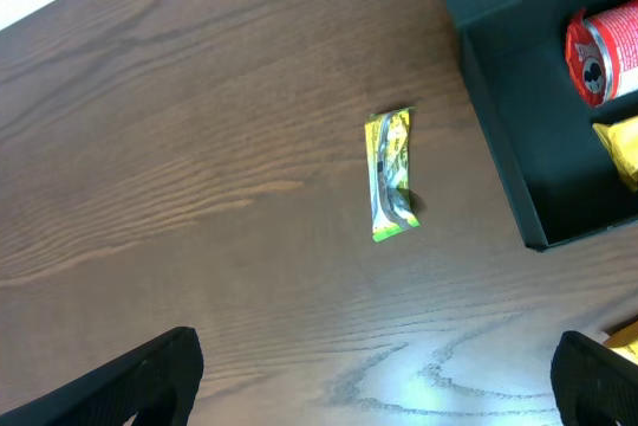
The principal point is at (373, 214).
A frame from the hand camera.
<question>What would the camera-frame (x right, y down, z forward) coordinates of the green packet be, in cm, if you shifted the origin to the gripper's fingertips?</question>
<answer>(1.4, -11.3, 25.6)</answer>
